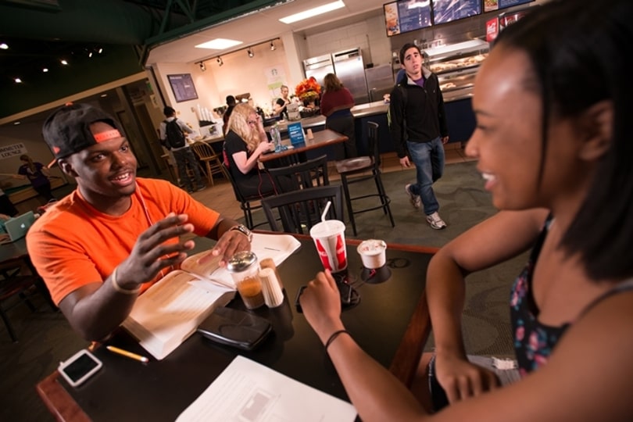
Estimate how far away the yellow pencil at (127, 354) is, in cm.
90.9
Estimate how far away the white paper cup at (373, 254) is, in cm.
105.1
